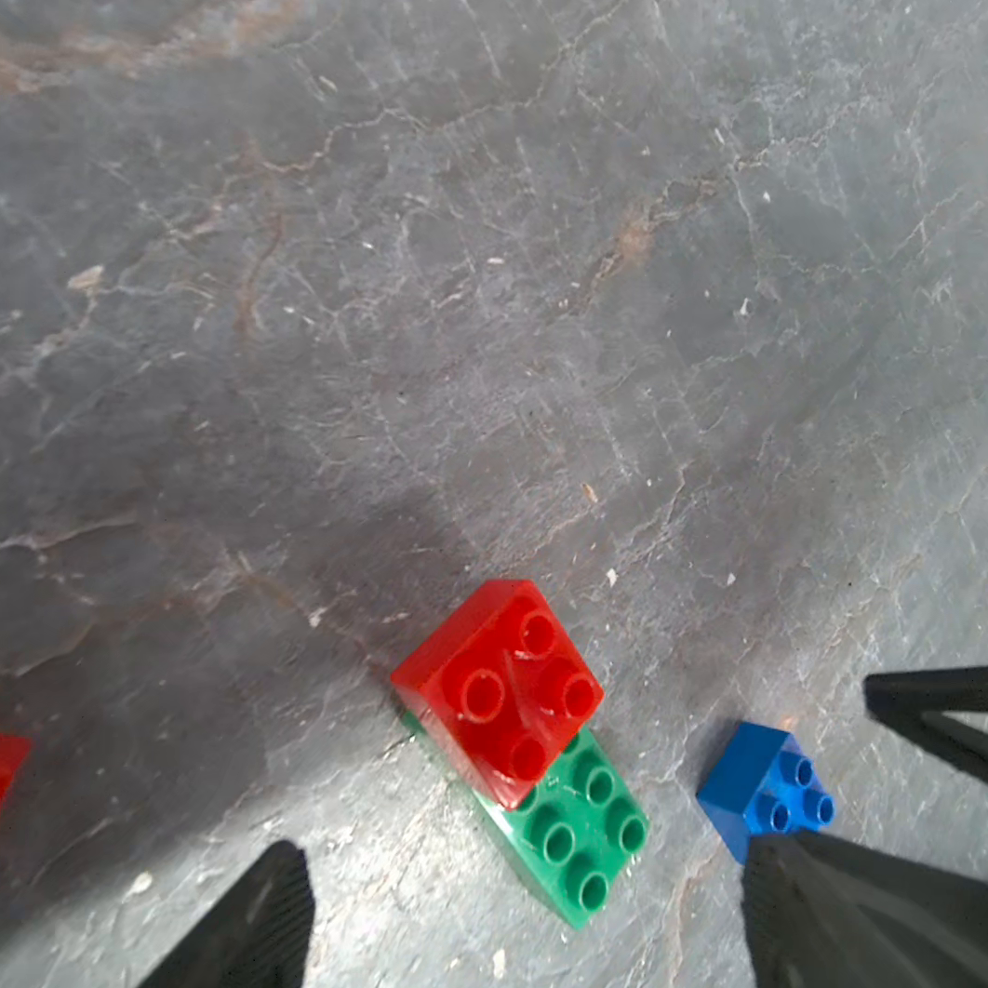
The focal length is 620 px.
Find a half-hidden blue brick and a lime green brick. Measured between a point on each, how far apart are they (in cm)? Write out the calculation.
Half-hidden blue brick: pixel (761, 793), depth ≈ 19.1 cm
Lime green brick: pixel (575, 828), depth ≈ 15.3 cm
Offset in the image plane ≈ 6.1 cm
Depth offset = 19.1 - 15.3 = 3.8 cm
Distance = √(offset in the image plane² + depth offset²) = √(6.1² + 3.8²) = 7.2 cm
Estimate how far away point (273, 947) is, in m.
0.08
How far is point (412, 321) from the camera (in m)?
0.16
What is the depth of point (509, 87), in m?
0.18
